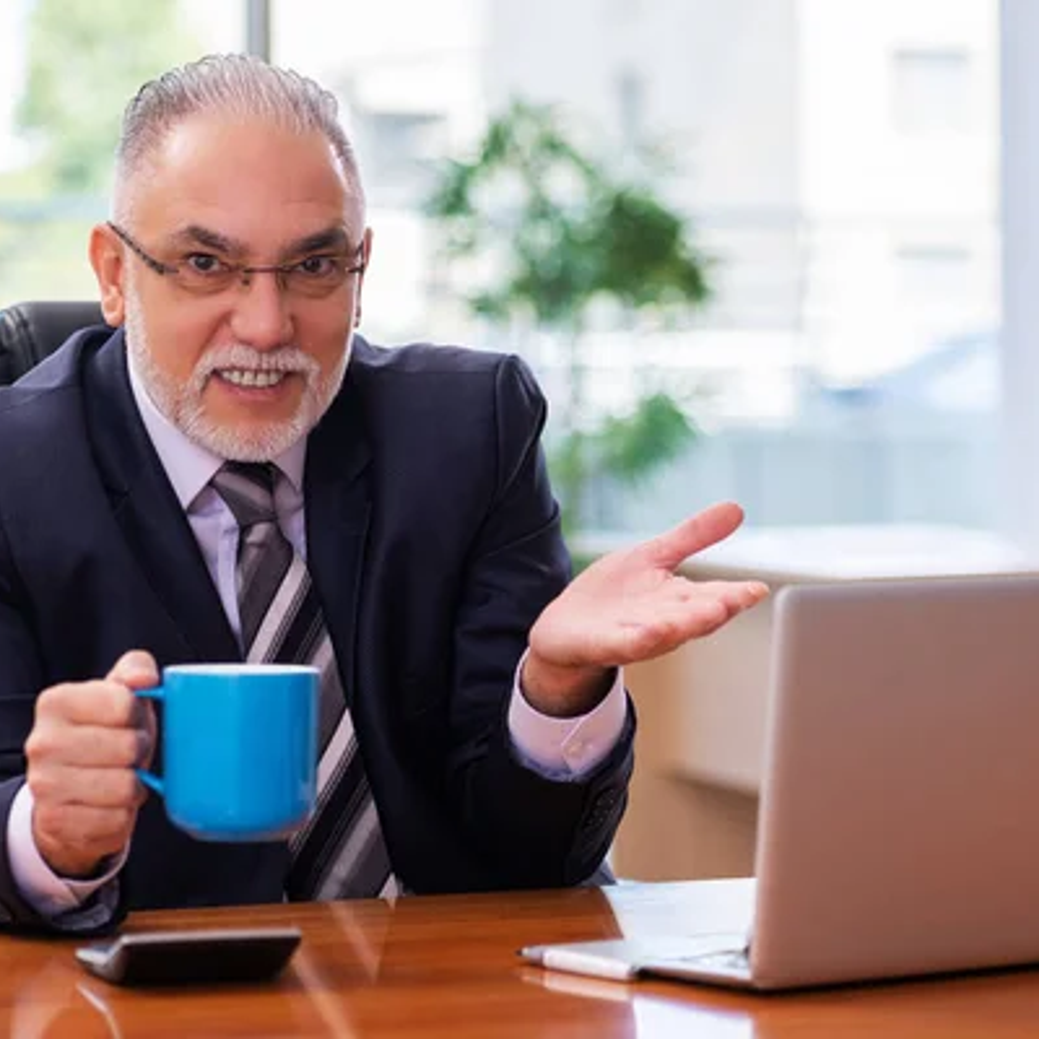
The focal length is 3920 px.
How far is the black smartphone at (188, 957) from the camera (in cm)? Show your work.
Opposite edges: (76, 958), (296, 951)
Real span across the line of sight ≈ 12.8 cm
Span in pixels = √((296 - 76)² + (958 - 951)²) = 220 px
Depth = focal length × real span / span in pixels = 3920 × 12.8 / 220 = 228.1 cm
